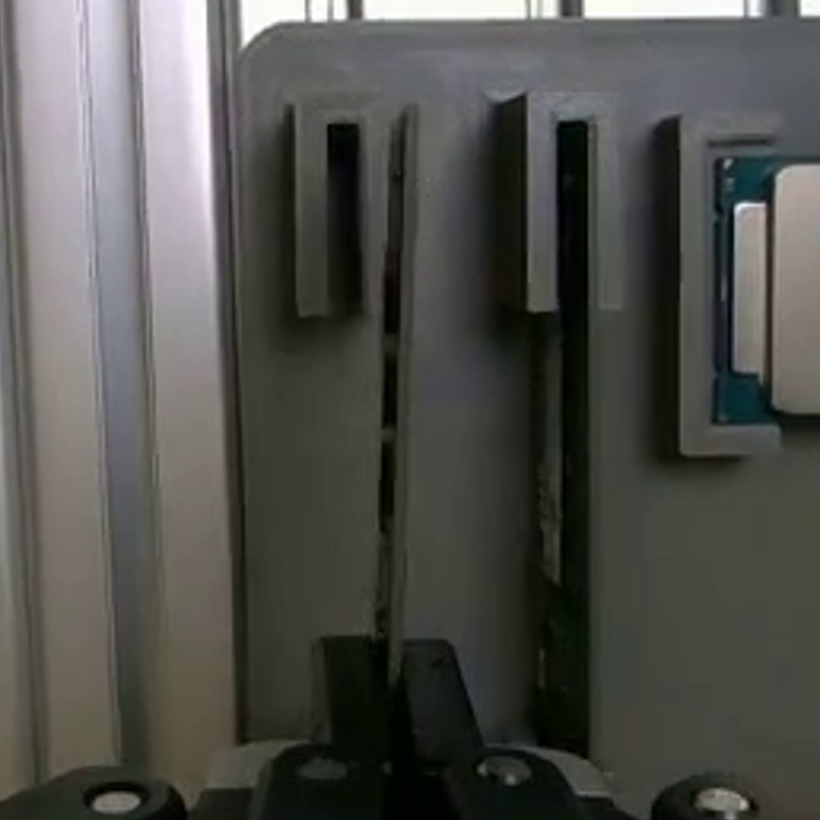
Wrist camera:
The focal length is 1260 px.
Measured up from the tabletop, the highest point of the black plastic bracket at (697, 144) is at 0.8 inches.
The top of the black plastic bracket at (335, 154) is 0.9 inches above the tabletop.
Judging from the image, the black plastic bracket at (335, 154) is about 1.4 inches long.
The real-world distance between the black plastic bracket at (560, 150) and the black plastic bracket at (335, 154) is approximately 1.5 inches.
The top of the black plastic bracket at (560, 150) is 1.3 inches above the tabletop.
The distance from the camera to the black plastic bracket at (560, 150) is 7.8 inches.
